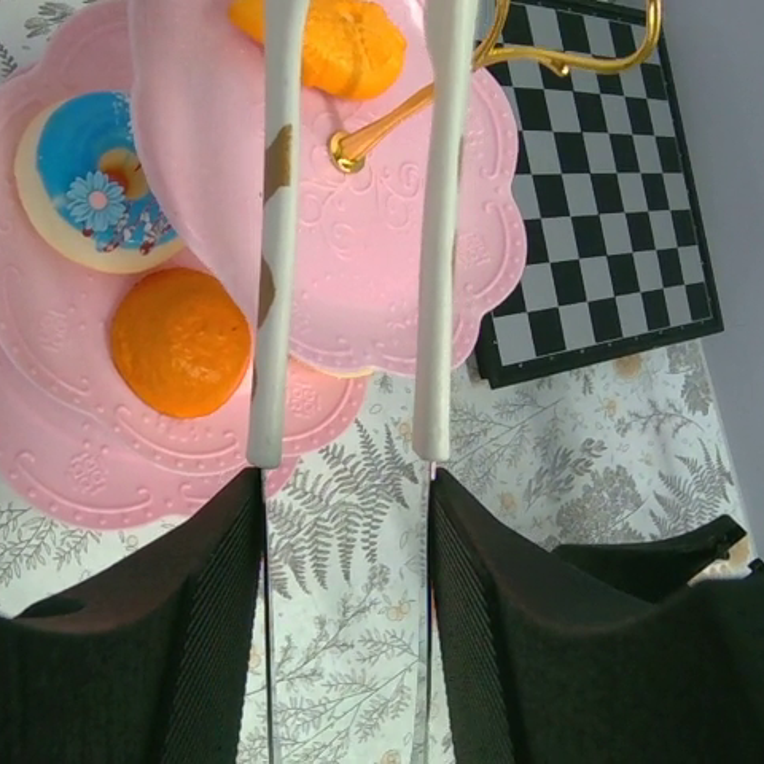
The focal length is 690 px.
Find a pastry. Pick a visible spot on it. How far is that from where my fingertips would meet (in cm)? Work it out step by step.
Where the fingertips would meet: pixel (348, 475), depth: about 14.9 cm
Pastry: pixel (94, 214), depth: about 24.4 cm
Ahead = object depth - fingertip depth = 24.4 - 14.9 = 9.5 cm
Right of the fingertips: about -9.2 cm
Down from the fingertips: about -8.1 cm
Total distance = sqrt(ahead^2 + right^2 + down^2) = sqrt(9.5^2 + (-9.2)^2 + (-8.1)^2) = 15.5 cm
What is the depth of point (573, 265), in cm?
55.8
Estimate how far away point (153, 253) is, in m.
0.267
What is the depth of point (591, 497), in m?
0.573
